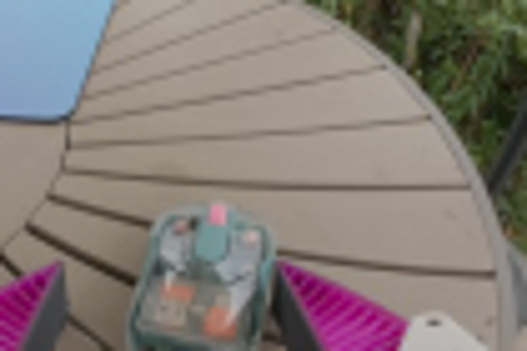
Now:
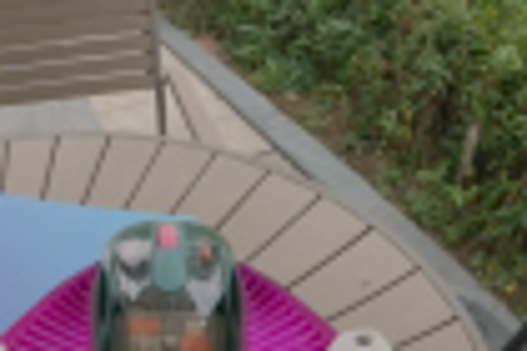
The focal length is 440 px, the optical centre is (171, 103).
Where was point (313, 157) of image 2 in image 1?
hidden
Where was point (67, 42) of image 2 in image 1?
out of view
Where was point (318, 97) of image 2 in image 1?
out of view
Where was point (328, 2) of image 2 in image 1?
out of view
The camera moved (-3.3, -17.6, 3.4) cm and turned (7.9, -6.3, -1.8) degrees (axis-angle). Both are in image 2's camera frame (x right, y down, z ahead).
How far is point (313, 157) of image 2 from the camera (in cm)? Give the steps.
In image 1: hidden, so can't triangulate
Depth by eye: about 167.4 cm
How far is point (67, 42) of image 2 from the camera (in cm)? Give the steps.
In image 1: out of view, so can't triangulate
Depth by eye: about 103.6 cm
